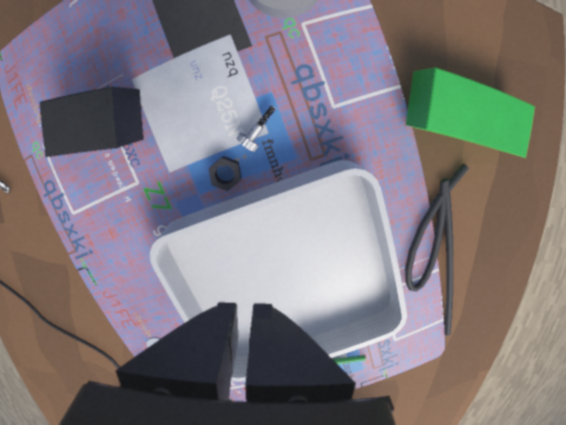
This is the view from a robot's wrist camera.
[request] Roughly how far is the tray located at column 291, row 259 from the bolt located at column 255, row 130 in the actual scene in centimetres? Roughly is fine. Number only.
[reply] 10
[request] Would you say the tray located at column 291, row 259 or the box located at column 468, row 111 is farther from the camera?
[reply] tray
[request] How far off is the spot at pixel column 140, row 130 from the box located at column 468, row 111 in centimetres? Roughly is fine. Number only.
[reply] 21
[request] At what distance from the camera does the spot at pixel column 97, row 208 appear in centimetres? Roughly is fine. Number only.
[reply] 21
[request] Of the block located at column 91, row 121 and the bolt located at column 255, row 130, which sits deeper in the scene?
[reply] bolt
